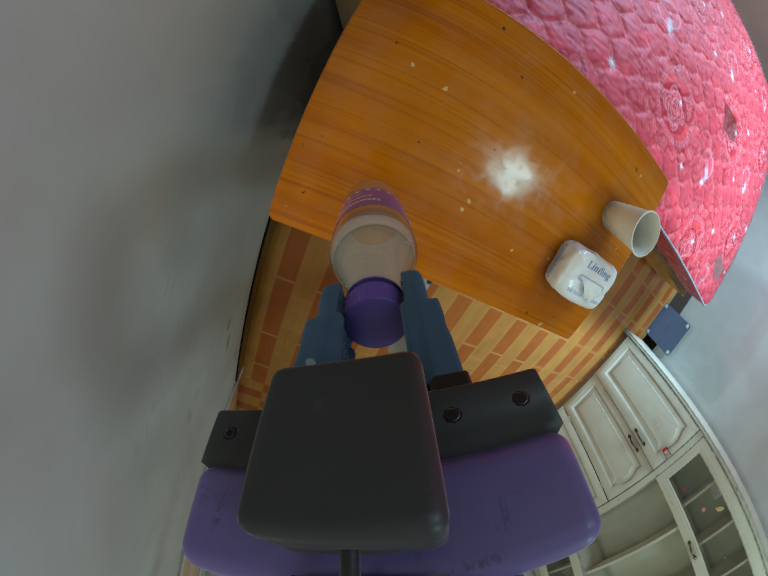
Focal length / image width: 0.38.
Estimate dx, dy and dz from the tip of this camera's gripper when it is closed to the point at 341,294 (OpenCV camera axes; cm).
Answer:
(-1.7, -0.3, -1.1)

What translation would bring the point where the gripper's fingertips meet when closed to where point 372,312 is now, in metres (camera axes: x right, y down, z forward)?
(-0.001, 0.005, -0.025)

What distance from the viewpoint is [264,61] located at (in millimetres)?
343

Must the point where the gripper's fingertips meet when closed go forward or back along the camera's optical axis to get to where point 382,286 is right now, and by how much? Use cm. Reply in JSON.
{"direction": "back", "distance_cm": 1.9}

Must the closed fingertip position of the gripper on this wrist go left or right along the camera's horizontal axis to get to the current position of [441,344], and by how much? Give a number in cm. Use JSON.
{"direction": "right", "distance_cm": 2.5}

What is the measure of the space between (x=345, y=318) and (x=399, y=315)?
0.03 metres

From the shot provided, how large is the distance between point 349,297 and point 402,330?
0.100 feet

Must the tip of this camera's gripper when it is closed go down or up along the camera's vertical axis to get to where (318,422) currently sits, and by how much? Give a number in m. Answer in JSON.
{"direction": "down", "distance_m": 0.016}

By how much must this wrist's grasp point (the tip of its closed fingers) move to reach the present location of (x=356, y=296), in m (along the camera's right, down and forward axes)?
(-0.008, -0.002, -0.023)

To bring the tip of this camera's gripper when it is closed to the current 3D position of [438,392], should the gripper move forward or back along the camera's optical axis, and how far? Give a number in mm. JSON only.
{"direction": "back", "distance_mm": 88}

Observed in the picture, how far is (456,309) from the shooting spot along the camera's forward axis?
1376mm

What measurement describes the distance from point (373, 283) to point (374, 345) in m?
0.03

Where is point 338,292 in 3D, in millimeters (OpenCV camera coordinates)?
(-23, 2, 143)

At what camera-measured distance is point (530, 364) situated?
5.372ft

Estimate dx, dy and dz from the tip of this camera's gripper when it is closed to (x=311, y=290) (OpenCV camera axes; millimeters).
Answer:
(-323, 5, 1123)

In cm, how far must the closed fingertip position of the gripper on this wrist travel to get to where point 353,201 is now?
10.8

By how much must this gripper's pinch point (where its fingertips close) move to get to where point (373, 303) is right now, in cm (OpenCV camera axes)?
(0.0, 0.1, -2.7)

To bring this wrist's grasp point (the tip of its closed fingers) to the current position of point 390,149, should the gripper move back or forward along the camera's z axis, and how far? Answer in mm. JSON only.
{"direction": "forward", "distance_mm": 170}

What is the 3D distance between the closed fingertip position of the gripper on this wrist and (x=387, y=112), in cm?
26.1

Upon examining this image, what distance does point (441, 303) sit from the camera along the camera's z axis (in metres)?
1.35
